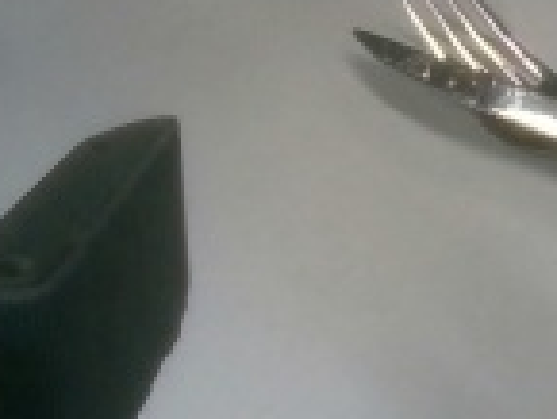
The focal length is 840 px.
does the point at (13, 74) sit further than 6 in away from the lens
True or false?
True.
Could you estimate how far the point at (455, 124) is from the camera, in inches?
Around 8.3 in.
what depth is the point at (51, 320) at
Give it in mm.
Around 69 mm.
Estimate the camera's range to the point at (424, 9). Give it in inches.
Around 9.3 in.
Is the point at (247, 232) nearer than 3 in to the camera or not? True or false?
False.
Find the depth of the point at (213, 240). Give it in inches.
Around 8.5 in.
